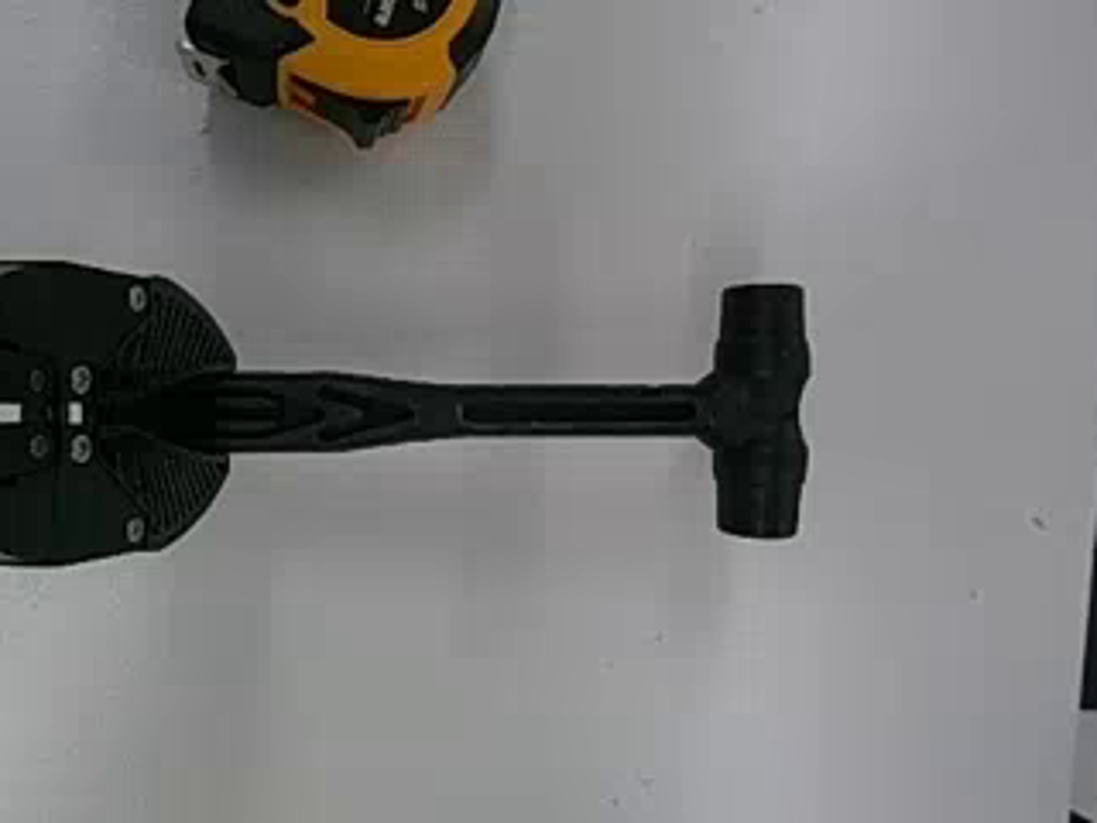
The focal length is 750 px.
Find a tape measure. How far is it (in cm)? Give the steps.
Pixel: (365, 63)
Opposite edges: (193, 73), (467, 73)
Span in the image = 467 - 193 = 274 px
True span: about 7.8 cm
Depth = focal length * true span / span in the image = 750 * 7.8 / 274 = 21.4 cm
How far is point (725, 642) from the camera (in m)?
0.282
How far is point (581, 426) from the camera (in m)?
0.182
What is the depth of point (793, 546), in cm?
28.8
